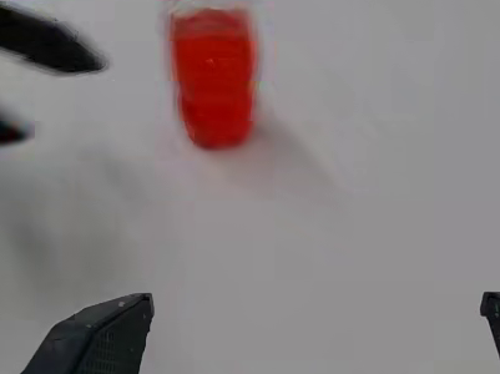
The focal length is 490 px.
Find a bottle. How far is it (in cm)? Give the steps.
Location: (212, 33)
Edges: (170, 58), (256, 49)
Apparent size = √((256 − 170)² + (58 − 49)²) = 86 px
Actual size ≈ 6.1 cm
Distance from the camera = focal length × actual size / apparent size = 490 × 6.1 / 86 = 34.8 cm
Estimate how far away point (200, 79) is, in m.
0.35
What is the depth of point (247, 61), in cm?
35.5
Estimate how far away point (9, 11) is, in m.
0.28
